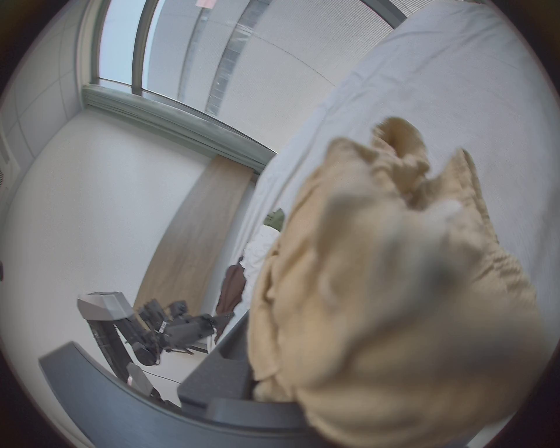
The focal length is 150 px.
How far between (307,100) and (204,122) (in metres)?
0.834

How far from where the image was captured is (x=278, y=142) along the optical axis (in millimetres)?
1217

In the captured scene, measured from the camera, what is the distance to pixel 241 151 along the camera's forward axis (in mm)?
1211

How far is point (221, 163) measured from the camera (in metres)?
1.261

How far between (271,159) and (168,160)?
3.043ft

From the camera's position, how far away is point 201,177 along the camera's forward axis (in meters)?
1.129

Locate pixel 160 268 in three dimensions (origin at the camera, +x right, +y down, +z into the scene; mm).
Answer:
(-739, 275, 767)

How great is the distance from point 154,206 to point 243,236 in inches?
29.17

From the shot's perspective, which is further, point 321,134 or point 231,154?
point 231,154

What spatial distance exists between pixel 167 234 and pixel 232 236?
1.502ft

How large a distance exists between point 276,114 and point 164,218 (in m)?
1.147

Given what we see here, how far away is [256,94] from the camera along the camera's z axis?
2.984 ft

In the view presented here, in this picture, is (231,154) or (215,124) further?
(231,154)

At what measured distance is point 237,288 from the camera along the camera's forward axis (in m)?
0.481

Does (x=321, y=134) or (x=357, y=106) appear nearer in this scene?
(x=357, y=106)

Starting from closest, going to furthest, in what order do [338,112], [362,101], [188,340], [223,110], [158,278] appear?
1. [188,340]
2. [362,101]
3. [338,112]
4. [158,278]
5. [223,110]

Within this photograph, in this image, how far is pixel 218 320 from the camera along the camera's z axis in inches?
10.94

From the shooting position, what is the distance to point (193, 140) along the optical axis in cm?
113.5

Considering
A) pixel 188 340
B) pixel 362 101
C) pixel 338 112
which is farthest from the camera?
pixel 338 112

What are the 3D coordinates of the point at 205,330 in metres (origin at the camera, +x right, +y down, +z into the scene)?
(-0.154, 0.221, 0.254)

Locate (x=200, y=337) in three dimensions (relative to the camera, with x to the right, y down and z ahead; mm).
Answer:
(-152, 218, 230)

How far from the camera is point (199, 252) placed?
918 millimetres

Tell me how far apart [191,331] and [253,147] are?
1305mm
